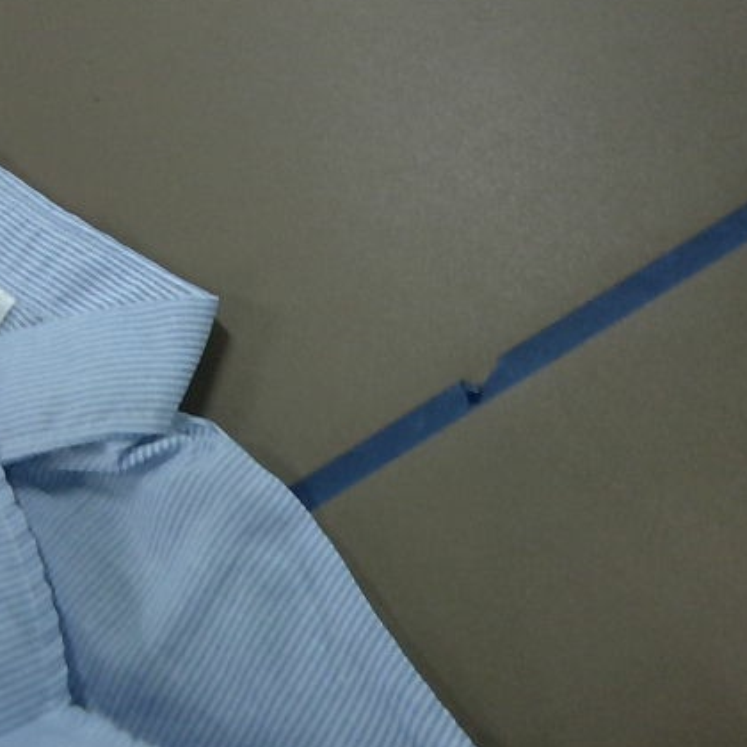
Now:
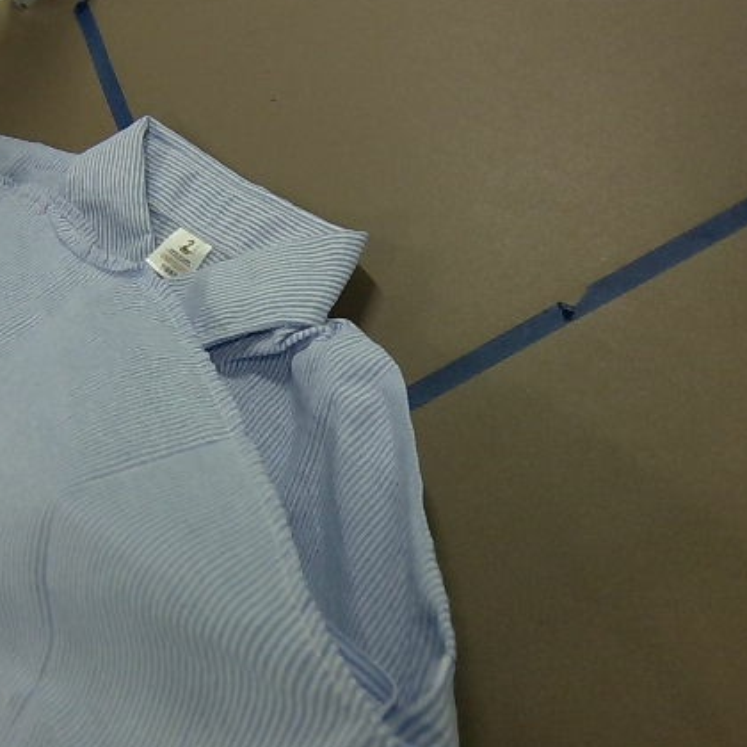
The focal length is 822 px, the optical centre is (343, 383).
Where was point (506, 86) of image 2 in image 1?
[387, 81]
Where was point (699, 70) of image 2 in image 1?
[628, 60]
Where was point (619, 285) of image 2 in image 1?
[539, 355]
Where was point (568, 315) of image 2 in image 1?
[473, 398]
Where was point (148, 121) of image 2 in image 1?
out of view
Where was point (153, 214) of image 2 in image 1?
out of view
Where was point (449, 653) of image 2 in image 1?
out of view
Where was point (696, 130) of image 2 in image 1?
[627, 142]
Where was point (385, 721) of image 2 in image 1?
out of view
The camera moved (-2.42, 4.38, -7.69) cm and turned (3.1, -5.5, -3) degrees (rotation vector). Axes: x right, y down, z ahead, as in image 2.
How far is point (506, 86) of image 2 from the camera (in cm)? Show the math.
In image 1: (387, 81)
Lens distortion: small
With the camera's turn undone = (387, 81) rotated by (-3.1, 5.5, 3) degrees = (480, 132)
Parallax in y = 132 − 86 = 46 px
Pixels from centre = 132 − 383 = -251 px
Depth = (focal length × move down − pixels from centre × move ahead) ÷ parallax = (822 × 4.38 − (-251) × (-7.69)) ÷ 46 = (3600.36 − 1930.19) ÷ 46 = 1670.17 ÷ 46 = 36.3 cm
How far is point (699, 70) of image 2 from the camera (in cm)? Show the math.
In image 1: (628, 60)
Lens distortion: small
With the camera's turn undone = (628, 60) rotated by (-3.1, 5.5, 3) degrees = (729, 116)
Parallax in y = 116 − 70 = 46 px
Pixels from centre = 116 − 383 = -267 px
Depth = (focal length × move down − pixels from centre × move ahead) ÷ parallax = (822 × 4.38 − (-267) × (-7.69)) ÷ 46 = (3600.36 − 2053.23) ÷ 46 = 1547.13 ÷ 46 = 33.6 cm
